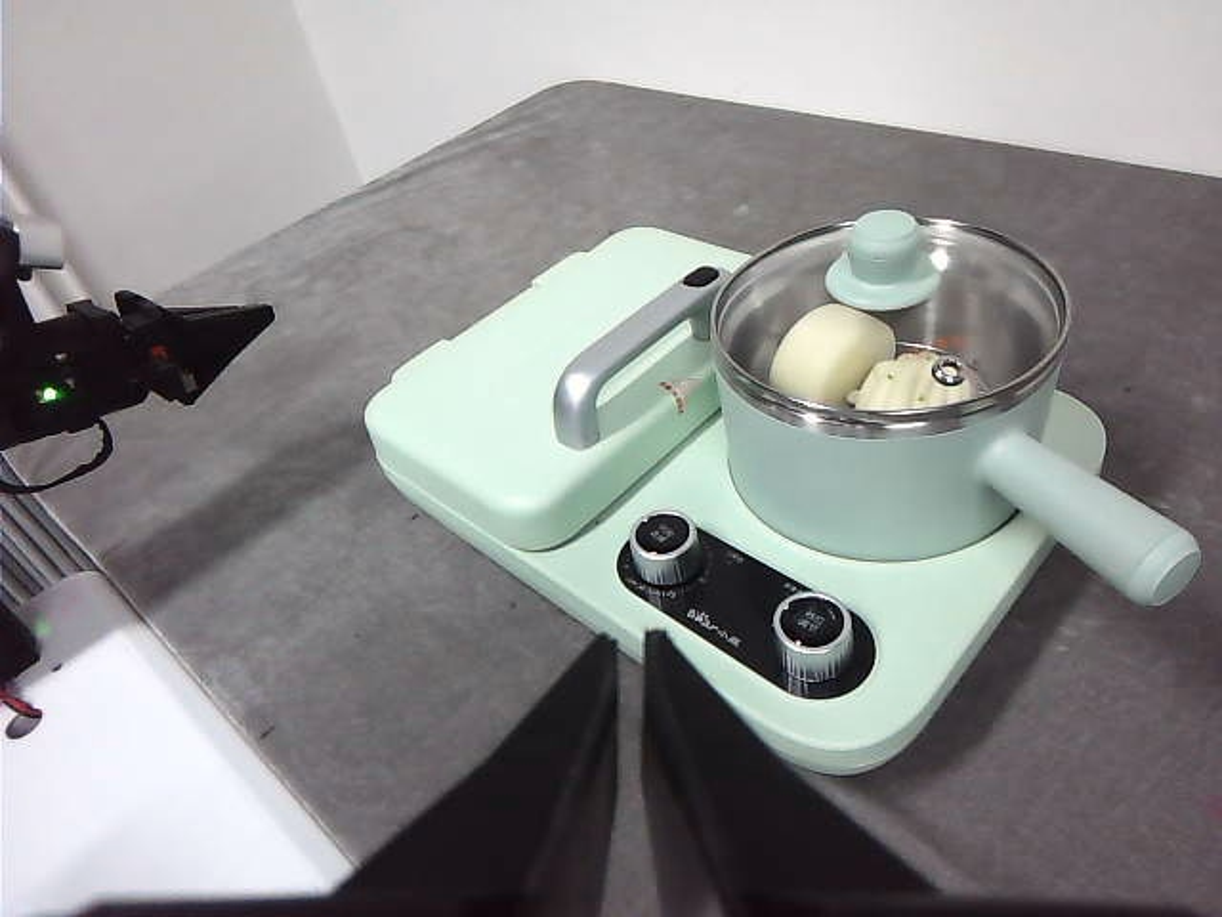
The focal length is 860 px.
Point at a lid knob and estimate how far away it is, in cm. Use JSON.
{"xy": [884, 272], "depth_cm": 37.0}
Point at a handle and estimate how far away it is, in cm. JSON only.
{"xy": [690, 300], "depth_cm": 46.4}
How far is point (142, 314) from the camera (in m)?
0.48
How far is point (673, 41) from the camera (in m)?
1.00
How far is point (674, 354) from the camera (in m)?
0.47
